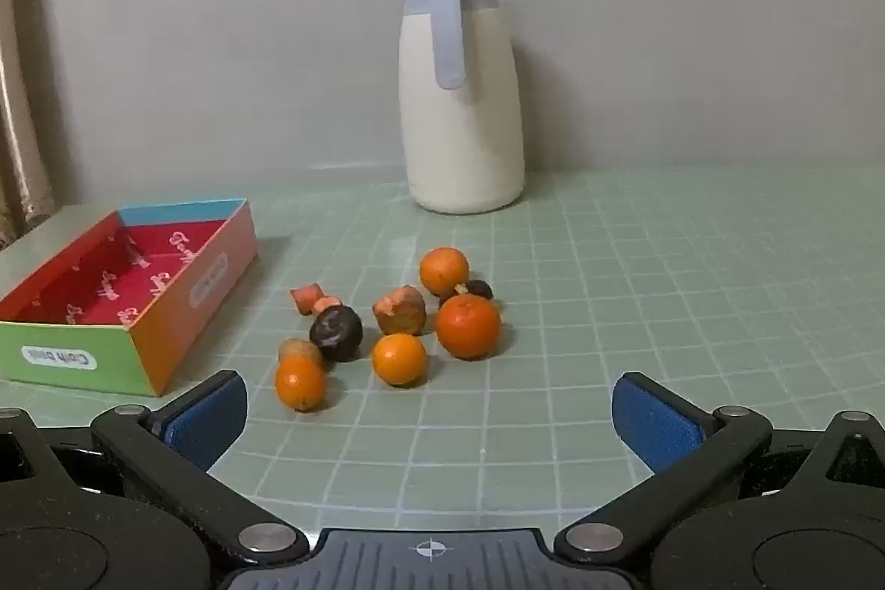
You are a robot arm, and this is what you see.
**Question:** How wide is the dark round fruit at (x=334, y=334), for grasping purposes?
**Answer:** approx. 3.6 cm

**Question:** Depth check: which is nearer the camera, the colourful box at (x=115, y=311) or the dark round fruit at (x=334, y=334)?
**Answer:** the dark round fruit

